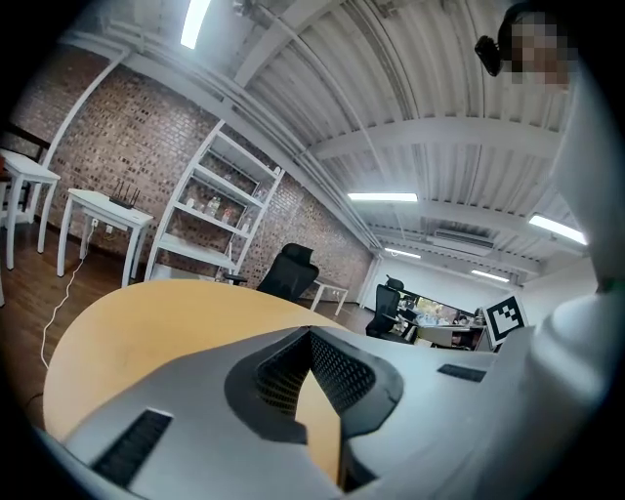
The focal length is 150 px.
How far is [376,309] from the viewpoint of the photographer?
1635 mm

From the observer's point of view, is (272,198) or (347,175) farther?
(347,175)

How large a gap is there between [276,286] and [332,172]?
107.76 inches

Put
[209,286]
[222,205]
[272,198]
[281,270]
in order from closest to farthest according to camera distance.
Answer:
[209,286], [281,270], [222,205], [272,198]

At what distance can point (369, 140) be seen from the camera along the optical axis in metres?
1.42

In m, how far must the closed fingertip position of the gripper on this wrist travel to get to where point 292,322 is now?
0.58

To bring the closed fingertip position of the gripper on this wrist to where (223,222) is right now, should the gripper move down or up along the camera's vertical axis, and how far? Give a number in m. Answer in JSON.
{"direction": "up", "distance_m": 0.361}

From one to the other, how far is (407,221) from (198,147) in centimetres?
461.9

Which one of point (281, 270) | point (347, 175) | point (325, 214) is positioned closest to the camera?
point (281, 270)

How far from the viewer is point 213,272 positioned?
6.652ft

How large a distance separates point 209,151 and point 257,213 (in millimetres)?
1162

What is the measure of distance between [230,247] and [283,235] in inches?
41.12

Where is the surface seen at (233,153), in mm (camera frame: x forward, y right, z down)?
(1501, -943, -1162)

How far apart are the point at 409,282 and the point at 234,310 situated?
19.608ft

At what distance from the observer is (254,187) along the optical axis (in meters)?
2.20

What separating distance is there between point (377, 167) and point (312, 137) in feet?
4.05

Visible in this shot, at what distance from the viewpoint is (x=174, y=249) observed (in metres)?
1.17

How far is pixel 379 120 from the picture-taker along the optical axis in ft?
4.69

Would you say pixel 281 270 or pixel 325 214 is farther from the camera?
pixel 325 214

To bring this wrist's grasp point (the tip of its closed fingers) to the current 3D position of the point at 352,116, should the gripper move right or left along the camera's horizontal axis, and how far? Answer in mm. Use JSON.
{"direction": "right", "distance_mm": 529}

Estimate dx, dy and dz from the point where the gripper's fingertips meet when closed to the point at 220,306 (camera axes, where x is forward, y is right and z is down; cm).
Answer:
(36.9, -34.5, 15.7)

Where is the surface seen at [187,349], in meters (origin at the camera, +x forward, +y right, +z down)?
(0.229, -0.271, 0.219)

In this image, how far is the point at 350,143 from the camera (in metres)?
1.78

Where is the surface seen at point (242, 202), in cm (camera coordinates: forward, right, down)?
(210.2, -105.4, -71.5)

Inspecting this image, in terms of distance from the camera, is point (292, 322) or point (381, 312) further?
point (381, 312)

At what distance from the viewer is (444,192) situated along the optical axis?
1.98 metres

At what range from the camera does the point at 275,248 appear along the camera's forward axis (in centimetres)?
276.6
